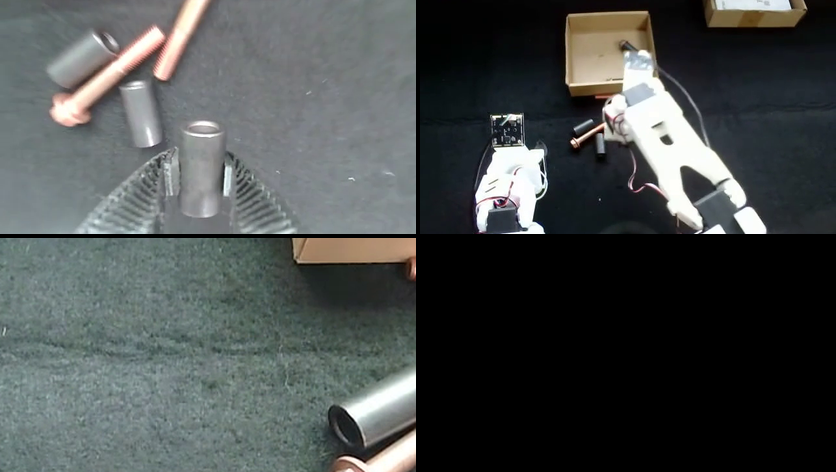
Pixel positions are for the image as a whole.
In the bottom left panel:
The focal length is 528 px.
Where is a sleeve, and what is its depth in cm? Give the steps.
Location: (388, 403)
Opposite edges: (377, 383), (401, 430)
Apparent span = √((401 - 377)² + (430 - 383)²) = 53 px
True span ≈ 1.5 cm
Depth = focal length · true span / apparent span = 528 · 1.5 / 53 = 14.9 cm
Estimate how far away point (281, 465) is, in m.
0.164
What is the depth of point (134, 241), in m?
0.197
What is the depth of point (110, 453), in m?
0.165
